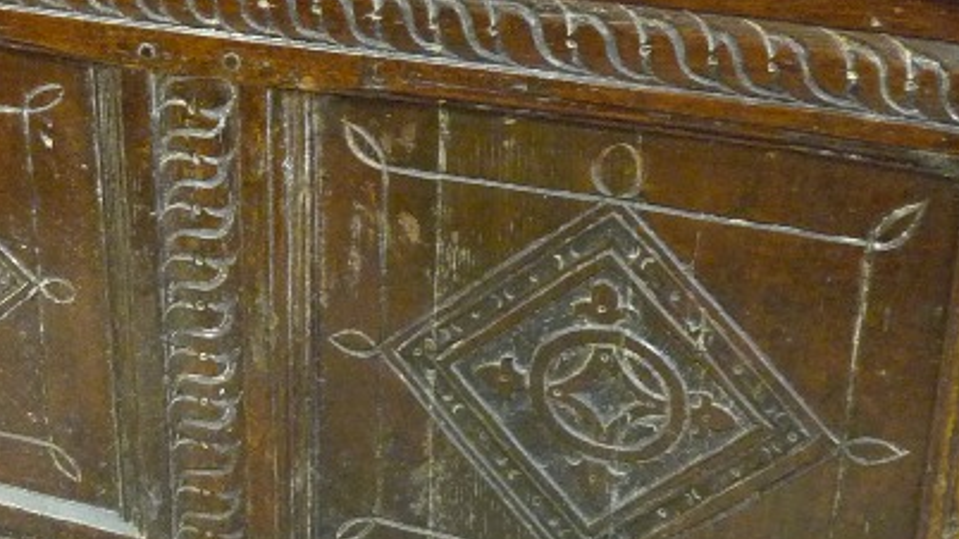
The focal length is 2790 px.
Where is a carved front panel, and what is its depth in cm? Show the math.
Pixel: (623, 382)
Opposite edges: (313, 292), (924, 468)
Apparent size = √((924 − 313)² + (468 − 292)²) = 636 px
Physical size ≈ 35.5 cm
Distance from the camera = focal length × physical size ÷ apparent size = 2790 × 35.5 ÷ 636 = 155.7 cm
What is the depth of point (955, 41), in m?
1.400
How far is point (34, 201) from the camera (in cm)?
168.9
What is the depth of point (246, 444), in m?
1.683
